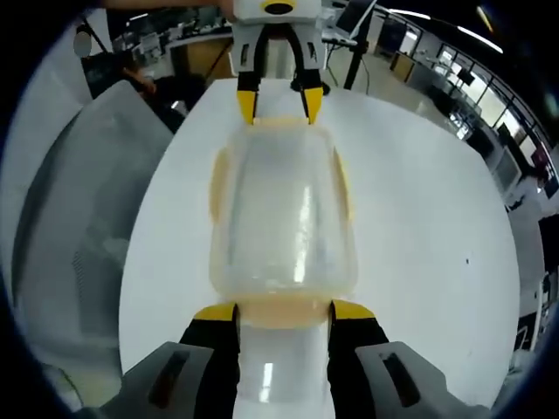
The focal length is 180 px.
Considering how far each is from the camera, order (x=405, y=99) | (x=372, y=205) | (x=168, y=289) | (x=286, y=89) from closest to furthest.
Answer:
(x=168, y=289), (x=372, y=205), (x=286, y=89), (x=405, y=99)

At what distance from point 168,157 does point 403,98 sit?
344.4cm

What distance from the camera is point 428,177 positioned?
0.975ft

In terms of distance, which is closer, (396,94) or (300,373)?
(300,373)

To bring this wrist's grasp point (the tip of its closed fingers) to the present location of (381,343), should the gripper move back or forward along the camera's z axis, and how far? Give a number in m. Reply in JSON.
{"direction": "back", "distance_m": 0.071}

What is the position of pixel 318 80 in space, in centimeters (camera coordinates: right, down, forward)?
(3.8, -14.1, 15.5)

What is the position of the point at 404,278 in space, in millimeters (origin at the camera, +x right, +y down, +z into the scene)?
(169, 89, 203)

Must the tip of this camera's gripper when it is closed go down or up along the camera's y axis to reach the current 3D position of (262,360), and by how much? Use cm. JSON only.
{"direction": "down", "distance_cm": 10.3}

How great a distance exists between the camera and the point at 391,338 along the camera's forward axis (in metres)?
0.166

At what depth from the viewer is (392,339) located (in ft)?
0.543

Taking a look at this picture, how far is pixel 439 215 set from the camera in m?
0.257

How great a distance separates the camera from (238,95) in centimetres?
16.4

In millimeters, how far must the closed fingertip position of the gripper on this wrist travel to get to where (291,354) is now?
102

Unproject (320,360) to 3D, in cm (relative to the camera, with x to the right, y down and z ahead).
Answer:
(4.3, 16.2, 15.6)

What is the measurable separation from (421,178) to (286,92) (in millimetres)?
360

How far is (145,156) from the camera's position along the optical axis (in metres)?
0.266

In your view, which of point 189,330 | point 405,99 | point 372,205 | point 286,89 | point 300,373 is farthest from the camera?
point 405,99

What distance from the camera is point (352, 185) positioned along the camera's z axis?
0.261 metres

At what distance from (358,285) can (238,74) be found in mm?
274

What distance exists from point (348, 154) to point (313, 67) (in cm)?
17.3

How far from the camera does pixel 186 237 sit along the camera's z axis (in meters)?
0.207

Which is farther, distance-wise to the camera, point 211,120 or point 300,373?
point 211,120

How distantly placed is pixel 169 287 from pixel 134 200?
0.740 ft

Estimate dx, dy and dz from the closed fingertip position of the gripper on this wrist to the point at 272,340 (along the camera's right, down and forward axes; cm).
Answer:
(-2.2, 8.0, 3.7)

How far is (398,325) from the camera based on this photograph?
17.4 centimetres

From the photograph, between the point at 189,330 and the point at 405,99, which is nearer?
the point at 189,330

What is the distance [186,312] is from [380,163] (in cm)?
37.0
